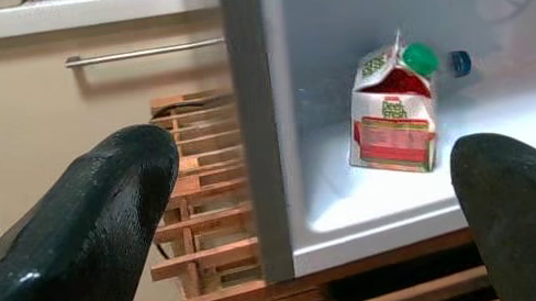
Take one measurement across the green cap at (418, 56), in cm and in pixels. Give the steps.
True size ~ 2.8 cm
Edge pixels: (408, 46), (433, 71)
Size in the image = sqrt((433 - 408)**2 + (71 - 46)**2) = 35 px
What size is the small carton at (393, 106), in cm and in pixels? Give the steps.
True size ~ 10.5 cm
Edge pixels: (392, 169), (395, 43)
Size in the image = sqrt((395 - 392)**2 + (169 - 43)**2) = 126 px
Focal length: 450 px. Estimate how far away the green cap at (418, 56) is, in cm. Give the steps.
Depth = focal length * true size / size in the image = 450 * 2.8 / 35 = 36.0 cm
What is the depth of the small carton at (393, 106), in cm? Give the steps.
Depth = focal length * true size / size in the image = 450 * 10.5 / 126 = 37.5 cm
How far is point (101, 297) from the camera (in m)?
0.067
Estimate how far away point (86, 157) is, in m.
0.079
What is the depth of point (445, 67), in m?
0.519
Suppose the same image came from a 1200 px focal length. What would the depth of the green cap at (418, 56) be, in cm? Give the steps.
Depth = focal length * true size / size in the image = 1200 * 2.8 / 35 = 96.0 cm
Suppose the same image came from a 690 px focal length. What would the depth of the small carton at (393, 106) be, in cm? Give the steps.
Depth = focal length * true size / size in the image = 690 * 10.5 / 126 = 57.5 cm
